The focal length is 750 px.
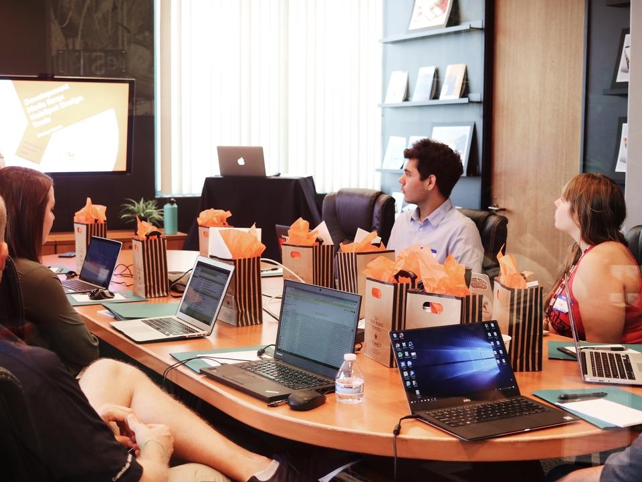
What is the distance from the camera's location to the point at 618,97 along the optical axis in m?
3.67

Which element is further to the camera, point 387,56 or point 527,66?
point 387,56

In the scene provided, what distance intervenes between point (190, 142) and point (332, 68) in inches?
54.5

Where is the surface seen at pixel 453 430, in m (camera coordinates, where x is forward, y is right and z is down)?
(1.61, 0.28, 0.40)

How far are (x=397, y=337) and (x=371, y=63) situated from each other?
4.80 m

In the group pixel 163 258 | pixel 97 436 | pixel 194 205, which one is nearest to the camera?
pixel 97 436

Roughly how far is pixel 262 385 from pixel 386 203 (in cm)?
247

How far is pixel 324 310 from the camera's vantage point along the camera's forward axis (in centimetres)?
206

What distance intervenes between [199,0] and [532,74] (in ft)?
9.11

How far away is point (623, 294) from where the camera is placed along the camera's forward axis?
255cm

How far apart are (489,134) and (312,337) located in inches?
148

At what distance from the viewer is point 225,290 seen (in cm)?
253

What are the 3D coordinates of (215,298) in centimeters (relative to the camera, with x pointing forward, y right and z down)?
(255, -36, 20)

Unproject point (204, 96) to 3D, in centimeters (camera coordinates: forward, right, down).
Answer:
(623, -97, -120)

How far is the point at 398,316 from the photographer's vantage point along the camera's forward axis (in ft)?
6.88

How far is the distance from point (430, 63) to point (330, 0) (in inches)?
45.3

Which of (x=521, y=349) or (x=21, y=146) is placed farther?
(x=21, y=146)

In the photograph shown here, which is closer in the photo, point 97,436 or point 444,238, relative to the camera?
point 97,436

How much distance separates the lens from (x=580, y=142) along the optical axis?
418 centimetres

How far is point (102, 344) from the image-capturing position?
2561 mm

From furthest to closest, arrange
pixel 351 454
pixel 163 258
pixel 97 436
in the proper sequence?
pixel 163 258 → pixel 351 454 → pixel 97 436

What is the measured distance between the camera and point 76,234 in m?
3.77

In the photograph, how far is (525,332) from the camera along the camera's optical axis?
2080 millimetres
